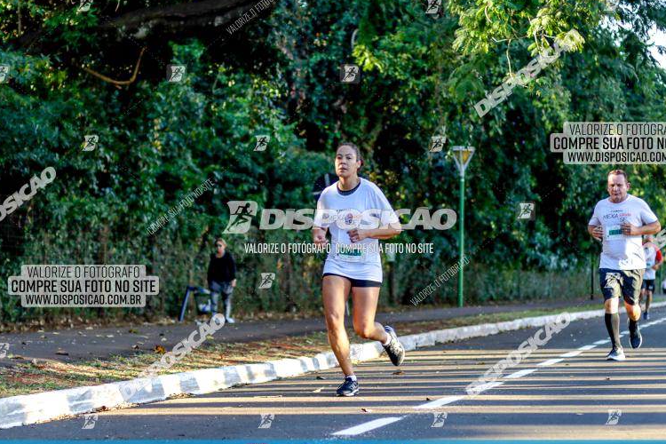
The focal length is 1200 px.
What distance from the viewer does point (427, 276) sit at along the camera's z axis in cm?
3660

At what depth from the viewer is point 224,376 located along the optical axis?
1287 cm

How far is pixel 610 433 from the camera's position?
26.5ft

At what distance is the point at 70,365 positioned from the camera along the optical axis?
42.0 feet

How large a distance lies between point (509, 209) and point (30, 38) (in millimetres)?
20951

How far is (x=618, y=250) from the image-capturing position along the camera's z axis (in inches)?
570

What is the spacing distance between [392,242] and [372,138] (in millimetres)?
2944

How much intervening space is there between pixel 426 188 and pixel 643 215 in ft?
70.8

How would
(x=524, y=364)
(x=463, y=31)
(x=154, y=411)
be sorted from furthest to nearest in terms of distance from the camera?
(x=463, y=31)
(x=524, y=364)
(x=154, y=411)

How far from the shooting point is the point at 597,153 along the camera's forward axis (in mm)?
34700

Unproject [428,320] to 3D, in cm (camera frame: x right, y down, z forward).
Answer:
(204, 209, 2555)

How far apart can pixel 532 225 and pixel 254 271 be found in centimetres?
1802

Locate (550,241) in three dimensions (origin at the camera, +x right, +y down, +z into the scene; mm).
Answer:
(8571, 788, 47253)

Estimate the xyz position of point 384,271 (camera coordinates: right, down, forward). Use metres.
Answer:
(1.45, 1.38, 33.56)

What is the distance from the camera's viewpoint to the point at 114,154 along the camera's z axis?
22951 millimetres

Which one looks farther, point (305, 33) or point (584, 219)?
point (584, 219)

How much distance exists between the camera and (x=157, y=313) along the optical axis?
2292 centimetres

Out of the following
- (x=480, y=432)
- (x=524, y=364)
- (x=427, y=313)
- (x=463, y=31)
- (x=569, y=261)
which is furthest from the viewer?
(x=569, y=261)

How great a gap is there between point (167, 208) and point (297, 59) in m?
9.24

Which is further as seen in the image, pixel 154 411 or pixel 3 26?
pixel 3 26

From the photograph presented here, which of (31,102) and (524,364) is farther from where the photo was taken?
(31,102)

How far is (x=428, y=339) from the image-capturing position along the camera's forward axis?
20.4 m

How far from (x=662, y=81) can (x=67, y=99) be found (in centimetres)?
1152
